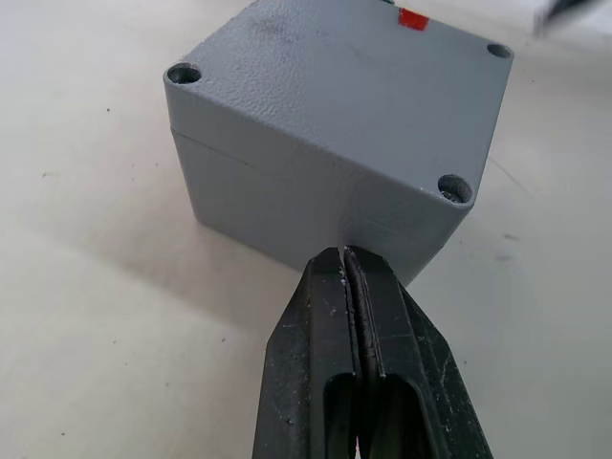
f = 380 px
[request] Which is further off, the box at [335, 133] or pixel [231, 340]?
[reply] pixel [231, 340]
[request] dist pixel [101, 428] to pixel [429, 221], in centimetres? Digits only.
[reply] 9.5
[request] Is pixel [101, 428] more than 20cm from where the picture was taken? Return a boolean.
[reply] false
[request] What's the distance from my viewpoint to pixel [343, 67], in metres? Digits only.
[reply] 0.095
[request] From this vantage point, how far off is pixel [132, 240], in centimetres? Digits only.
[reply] 12.3
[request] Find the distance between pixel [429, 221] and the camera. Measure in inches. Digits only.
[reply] 3.2
